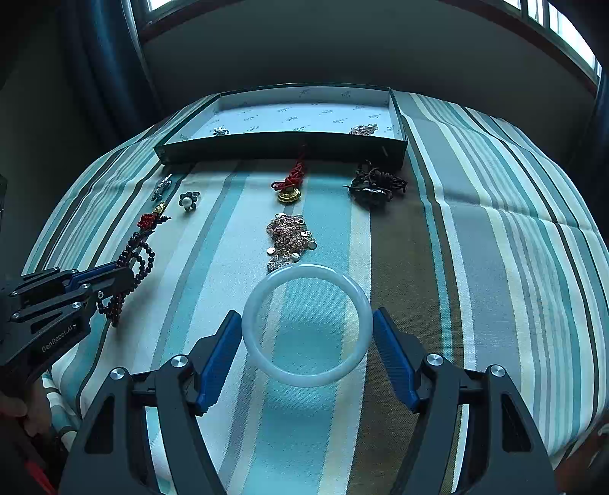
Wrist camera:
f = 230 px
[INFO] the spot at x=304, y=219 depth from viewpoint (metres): 0.194
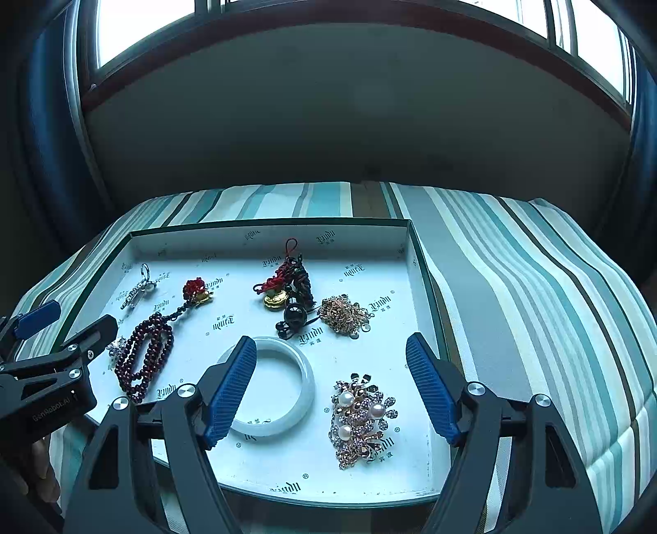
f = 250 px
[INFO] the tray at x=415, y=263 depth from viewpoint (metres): 0.196
